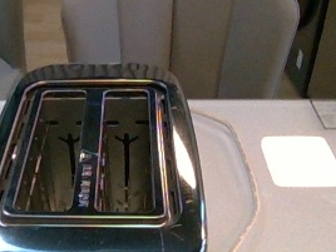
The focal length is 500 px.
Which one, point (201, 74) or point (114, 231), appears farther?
point (201, 74)

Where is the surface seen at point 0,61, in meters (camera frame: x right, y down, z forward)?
(-0.468, -0.182, 1.348)

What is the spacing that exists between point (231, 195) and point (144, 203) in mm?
289

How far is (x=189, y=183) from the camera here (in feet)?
1.10

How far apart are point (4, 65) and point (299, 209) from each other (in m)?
0.98

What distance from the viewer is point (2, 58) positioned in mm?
1365

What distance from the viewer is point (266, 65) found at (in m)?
1.09

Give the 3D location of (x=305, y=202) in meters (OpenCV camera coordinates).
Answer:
(0.157, 0.088, 0.606)

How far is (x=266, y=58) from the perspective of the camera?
108.4 centimetres

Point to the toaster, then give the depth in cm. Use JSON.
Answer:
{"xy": [87, 242], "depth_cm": 28.7}

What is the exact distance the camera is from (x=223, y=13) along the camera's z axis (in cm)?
110.8

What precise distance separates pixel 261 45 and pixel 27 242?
879mm

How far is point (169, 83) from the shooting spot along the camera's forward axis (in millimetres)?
435

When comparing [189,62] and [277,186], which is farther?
[189,62]

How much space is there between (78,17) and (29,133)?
686 millimetres

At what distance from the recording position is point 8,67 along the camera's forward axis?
132.1 cm

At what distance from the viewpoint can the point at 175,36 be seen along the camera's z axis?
113.5cm
